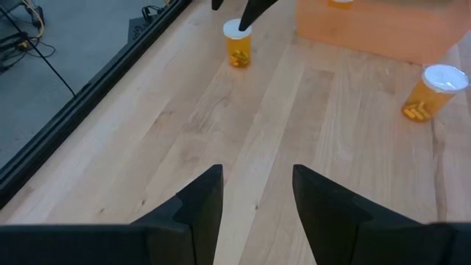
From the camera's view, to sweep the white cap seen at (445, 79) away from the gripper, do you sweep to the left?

No.

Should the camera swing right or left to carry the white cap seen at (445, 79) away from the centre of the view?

Left.

